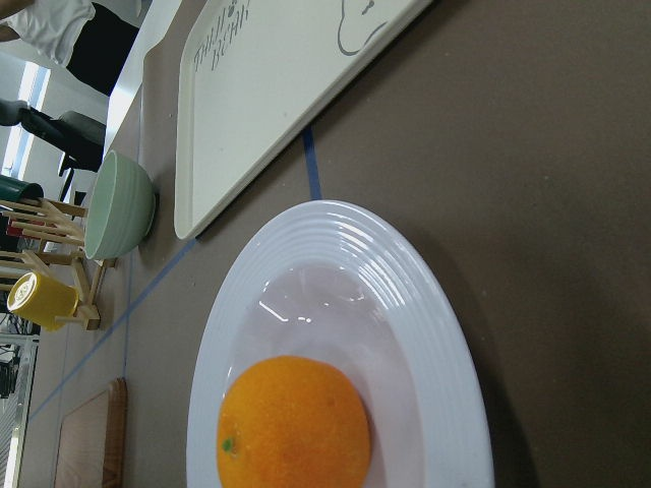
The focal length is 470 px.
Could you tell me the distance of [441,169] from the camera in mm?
216

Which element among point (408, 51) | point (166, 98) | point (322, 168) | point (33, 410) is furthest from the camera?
point (33, 410)

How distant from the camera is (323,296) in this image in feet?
0.78

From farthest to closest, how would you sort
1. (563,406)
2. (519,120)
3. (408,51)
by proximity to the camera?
(408,51) > (519,120) > (563,406)

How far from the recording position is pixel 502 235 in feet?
0.60

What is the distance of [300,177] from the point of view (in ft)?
1.03

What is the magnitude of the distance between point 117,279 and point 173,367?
283mm

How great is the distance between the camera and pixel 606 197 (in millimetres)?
155

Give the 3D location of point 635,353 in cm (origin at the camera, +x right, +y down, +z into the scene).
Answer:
(9.3, 3.3, 14.1)

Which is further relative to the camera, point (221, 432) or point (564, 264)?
point (221, 432)

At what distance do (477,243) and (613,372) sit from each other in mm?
68

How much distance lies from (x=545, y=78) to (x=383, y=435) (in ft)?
0.52

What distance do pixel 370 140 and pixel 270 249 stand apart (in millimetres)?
83

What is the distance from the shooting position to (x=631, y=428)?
138 mm

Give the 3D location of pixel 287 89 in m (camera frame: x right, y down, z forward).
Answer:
(-0.028, -0.112, 0.345)

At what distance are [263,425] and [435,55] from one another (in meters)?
0.19

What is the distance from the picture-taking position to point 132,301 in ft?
1.93

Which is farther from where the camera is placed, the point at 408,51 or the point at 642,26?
the point at 408,51

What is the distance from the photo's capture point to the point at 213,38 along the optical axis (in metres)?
0.51

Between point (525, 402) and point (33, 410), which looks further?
point (33, 410)

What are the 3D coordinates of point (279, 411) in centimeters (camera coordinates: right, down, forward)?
(-1.9, 7.0, 19.5)

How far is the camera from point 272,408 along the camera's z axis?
0.642 ft

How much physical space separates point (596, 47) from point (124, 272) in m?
0.61
